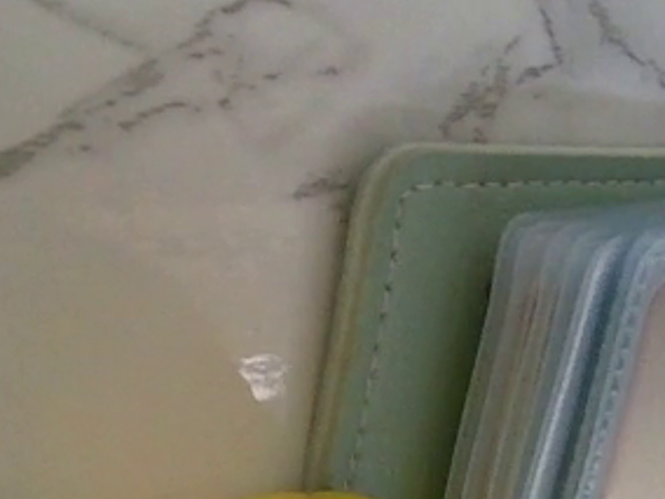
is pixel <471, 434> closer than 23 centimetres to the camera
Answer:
Yes.
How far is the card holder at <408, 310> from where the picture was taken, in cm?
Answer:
Around 8.8 centimetres.
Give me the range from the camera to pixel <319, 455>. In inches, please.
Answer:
Around 3.5 inches.
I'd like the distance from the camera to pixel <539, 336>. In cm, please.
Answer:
Around 8.6 centimetres.
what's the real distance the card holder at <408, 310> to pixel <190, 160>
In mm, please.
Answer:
Around 27 millimetres.
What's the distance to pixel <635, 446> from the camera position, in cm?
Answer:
Around 9.4 centimetres.
